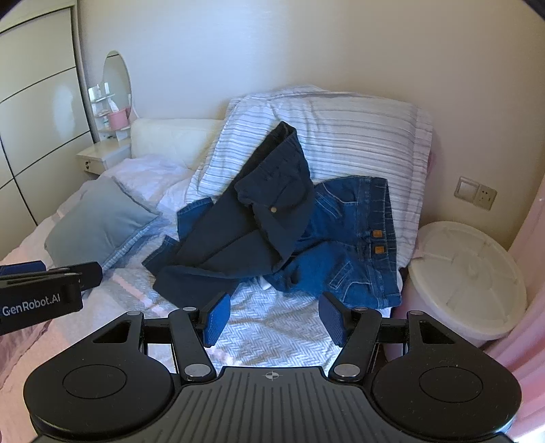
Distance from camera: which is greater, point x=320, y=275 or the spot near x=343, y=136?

The more distant is the spot near x=343, y=136.

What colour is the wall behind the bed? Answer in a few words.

White or pale grey

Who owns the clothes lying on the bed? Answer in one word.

Unknown

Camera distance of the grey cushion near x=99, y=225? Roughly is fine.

26 inches or so.

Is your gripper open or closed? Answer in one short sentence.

My gripper is open, with a gap between its fingers.

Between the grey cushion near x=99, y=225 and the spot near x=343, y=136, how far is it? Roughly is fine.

I'd say 31 inches.

